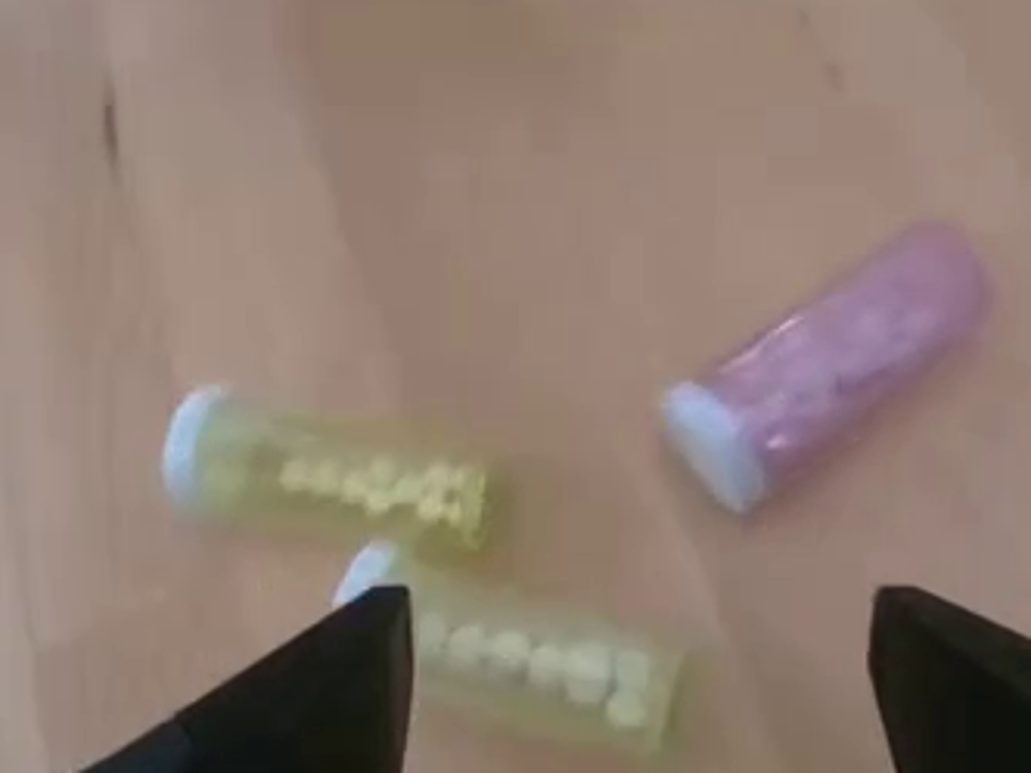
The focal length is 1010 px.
> Would a block dropped immediately to the image-left of the yellow-green bottle @ column 274, row 467 crowd the space between the yellow-green bottle @ column 274, row 467 and the white cap @ column 703, row 423?
no
> To keep a tool well away from the white cap @ column 703, row 423, on which side of the yellow-green bottle @ column 274, row 467 should it wait, left or right in the image?
left
